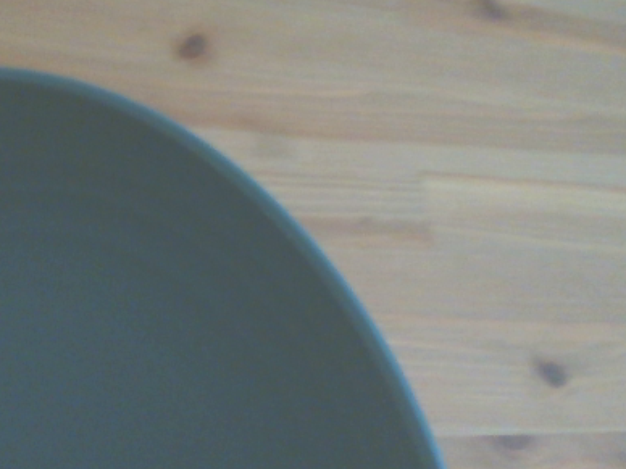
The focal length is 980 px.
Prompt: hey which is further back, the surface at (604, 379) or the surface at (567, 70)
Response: The surface at (567, 70), it's more distant.

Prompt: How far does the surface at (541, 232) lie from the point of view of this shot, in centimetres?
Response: It's about 55.2cm away.

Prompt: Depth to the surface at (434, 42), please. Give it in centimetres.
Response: 58.9cm from the camera.

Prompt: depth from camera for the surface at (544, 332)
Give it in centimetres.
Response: I'd estimate 52.2cm.

